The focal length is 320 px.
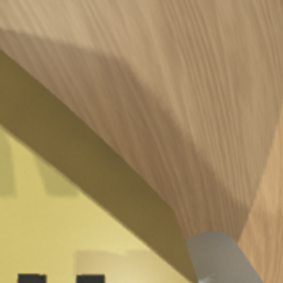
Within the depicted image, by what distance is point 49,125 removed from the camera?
13.1 centimetres

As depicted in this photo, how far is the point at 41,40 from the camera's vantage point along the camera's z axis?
15.0cm

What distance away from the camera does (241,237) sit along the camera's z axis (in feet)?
0.843

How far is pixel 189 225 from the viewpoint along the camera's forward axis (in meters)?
0.237

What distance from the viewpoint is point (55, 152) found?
118mm

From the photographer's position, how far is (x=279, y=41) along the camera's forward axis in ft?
0.574

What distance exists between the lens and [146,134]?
18.9cm
